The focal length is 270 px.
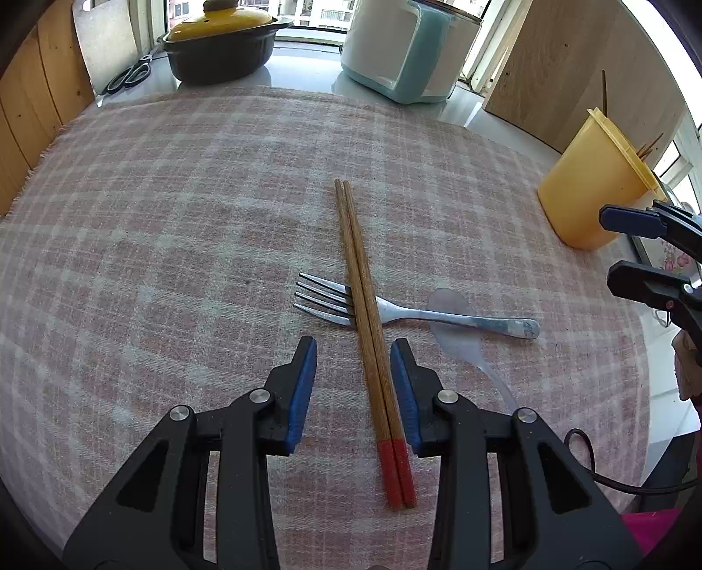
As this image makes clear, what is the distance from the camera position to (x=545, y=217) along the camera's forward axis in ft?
0.830

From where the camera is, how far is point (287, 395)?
0.262ft

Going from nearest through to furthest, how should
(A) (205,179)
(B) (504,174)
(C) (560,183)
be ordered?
(A) (205,179)
(C) (560,183)
(B) (504,174)

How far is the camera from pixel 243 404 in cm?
7.2

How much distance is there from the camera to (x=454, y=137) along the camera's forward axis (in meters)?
0.275

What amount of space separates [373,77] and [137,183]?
28.8 centimetres

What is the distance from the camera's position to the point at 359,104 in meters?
0.266

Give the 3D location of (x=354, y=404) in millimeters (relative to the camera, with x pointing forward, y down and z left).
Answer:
(136, 70, -1)

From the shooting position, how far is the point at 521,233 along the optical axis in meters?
0.227

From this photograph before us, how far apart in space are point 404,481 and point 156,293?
0.184 meters

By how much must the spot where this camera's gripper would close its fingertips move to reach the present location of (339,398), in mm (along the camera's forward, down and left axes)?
(6, 31, 6)

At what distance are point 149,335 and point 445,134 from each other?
33.9 centimetres

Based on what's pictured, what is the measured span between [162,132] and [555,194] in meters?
0.432

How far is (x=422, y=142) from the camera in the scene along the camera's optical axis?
0.253m

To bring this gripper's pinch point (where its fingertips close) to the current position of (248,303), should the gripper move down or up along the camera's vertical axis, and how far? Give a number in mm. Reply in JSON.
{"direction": "up", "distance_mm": 20}

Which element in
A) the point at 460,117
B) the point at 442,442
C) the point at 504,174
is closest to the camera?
the point at 442,442

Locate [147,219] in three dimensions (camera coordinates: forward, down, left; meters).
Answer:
(0.156, -0.043, 0.153)

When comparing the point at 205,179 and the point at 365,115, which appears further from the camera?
the point at 365,115

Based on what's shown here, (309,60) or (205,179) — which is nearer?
(205,179)

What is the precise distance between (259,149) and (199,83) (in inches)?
7.53

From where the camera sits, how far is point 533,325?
0.174 metres

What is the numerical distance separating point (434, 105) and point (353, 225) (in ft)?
0.883

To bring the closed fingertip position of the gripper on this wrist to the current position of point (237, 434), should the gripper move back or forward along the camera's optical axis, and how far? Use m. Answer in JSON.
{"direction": "back", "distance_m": 0.071}

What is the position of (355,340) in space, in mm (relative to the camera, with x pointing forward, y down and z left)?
(153, 36, -2)

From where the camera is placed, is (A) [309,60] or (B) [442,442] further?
(A) [309,60]

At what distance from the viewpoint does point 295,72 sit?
11.50 inches

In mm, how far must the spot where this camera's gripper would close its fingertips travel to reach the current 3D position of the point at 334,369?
23
